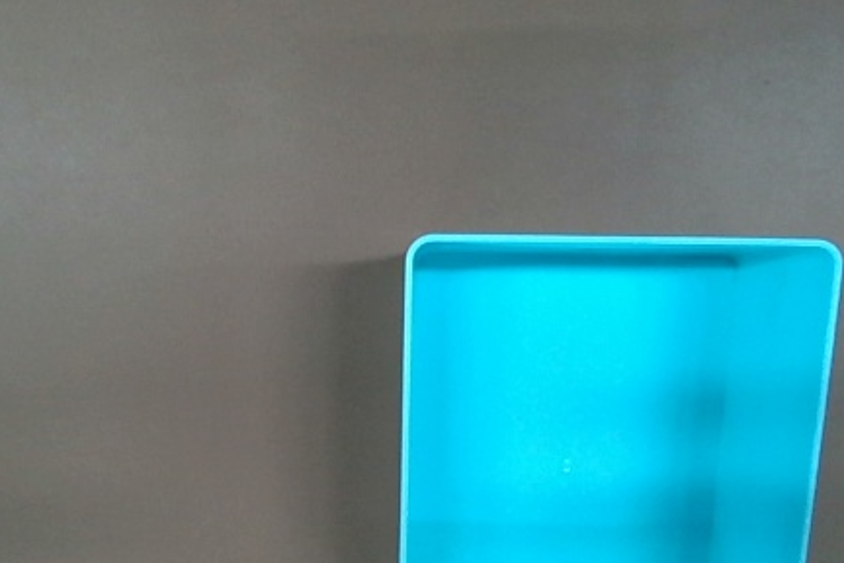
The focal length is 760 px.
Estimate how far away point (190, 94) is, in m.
0.499
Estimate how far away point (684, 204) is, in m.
0.502
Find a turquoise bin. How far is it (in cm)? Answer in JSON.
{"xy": [616, 393], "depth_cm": 52.7}
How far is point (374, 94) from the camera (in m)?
0.496
